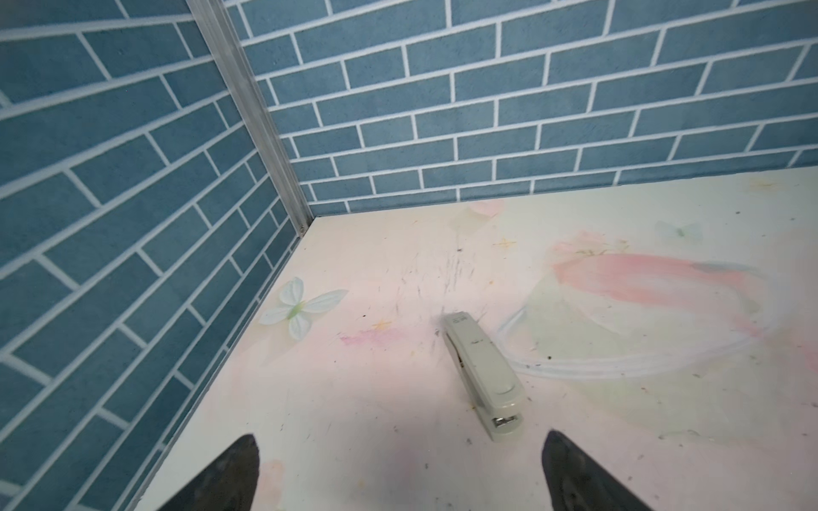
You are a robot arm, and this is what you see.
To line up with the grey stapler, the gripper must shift right.
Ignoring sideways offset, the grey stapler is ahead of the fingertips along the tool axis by 99 mm.
